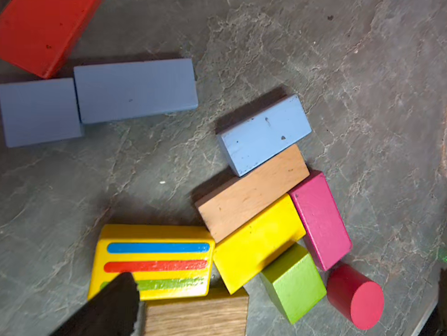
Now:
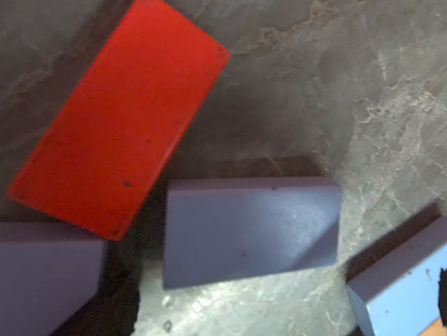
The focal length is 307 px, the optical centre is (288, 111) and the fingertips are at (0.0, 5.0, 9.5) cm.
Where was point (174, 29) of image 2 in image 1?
out of view
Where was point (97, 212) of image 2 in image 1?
[31, 60]
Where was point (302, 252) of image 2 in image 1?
[169, 98]
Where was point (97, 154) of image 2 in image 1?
[29, 30]
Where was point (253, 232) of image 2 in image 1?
[136, 88]
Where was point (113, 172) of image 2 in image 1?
[39, 40]
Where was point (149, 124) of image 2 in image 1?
[59, 15]
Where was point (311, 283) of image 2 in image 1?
[189, 133]
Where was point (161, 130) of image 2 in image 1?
[68, 18]
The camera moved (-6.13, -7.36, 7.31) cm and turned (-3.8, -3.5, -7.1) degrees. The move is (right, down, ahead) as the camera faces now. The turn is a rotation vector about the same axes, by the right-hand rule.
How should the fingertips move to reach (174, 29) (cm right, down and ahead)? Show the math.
Same point in image 1: out of view, so can't triangulate
Depth by eye ≈ 8.8 cm
Right of the camera = (x − centre x) × depth / focal length = (174 − 288) × 8.8 / 307 = -3.3 cm
Down from the camera = (y − centre y) × depth / focal length = (29 − 111) × 8.8 / 307 = -2.4 cm
Offset = (right, down, depth) − fingertips = (-3.3, -2.4, 8.8) − (0.0, 5.0, 9.5) = (-3.3, -7.4, -0.7) cm
Would closing now pinch that exact spot? no
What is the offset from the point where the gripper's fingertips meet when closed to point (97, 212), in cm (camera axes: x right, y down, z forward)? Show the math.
Same point in image 1: (31, 60)
Lens distortion: small
Without the rotation = (31, 60) rotated by (3.8, 3.5, 7.1) degrees = (67, 12)
Parallax in y = 12 − 212 = -200 px
Pixels from centre = 12 − 111 = -99 px
Depth = (focal length × move down − pixels from centre × move ahead) / parallax = (307 × (-7.36) − (-99) × 7.31) / (-200) = (-2259.52 − (-723.69)) / (-200) = -1535.83 / (-200) = 7.7 cm
Right of the camera = (x − centre x) × depth / focal length = (97 − 288) × 7.7 / 307 = -4.8 cm
Down from the camera = (y − centre y) × depth / focal length = (212 − 111) × 7.7 / 307 = 2.5 cm
Offset = (right, down, depth) − fingertips = (-4.8, 2.5, 7.7) − (0.0, 5.0, 9.5) = (-4.8, -2.5, -1.8) cm
Would closing now pinch that exact spot? no
